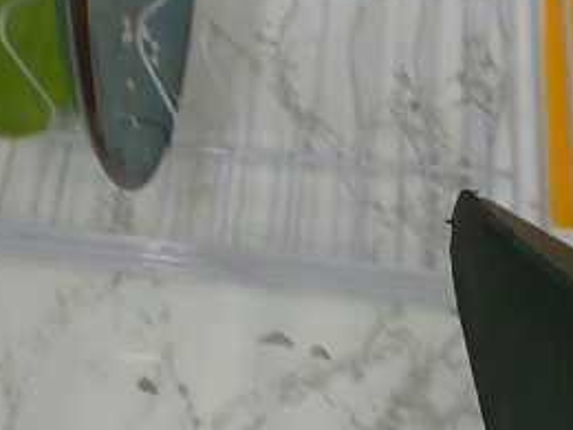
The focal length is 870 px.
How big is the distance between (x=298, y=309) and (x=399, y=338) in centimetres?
4.7

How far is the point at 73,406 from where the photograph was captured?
15.50 inches

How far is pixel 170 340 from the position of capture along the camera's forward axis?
40.5cm

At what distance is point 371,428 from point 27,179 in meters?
0.203

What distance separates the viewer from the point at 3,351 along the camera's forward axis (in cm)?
40.1

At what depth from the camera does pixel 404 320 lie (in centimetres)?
41.0

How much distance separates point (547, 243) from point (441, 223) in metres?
0.306

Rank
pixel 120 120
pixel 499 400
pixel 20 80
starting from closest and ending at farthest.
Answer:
1. pixel 499 400
2. pixel 120 120
3. pixel 20 80

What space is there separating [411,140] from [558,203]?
0.076m

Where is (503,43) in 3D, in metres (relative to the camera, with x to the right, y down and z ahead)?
(0.114, -0.091, 0.460)

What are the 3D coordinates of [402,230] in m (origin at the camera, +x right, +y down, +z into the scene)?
(0.055, 0.007, 0.424)

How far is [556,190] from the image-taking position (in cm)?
43.0

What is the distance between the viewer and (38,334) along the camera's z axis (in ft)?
1.325

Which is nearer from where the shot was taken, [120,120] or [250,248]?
[120,120]

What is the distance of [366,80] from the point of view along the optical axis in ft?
1.480

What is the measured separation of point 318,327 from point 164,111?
122 millimetres

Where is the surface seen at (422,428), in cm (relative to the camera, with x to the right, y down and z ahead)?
(5.8, 9.2, 39.4)

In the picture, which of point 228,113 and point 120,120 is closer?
point 120,120

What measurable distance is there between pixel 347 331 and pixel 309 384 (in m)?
0.030

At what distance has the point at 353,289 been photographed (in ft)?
1.358

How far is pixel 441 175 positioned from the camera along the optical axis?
43.4cm

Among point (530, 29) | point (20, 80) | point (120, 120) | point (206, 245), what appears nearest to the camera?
point (120, 120)

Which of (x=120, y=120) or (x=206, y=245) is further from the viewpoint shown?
(x=206, y=245)
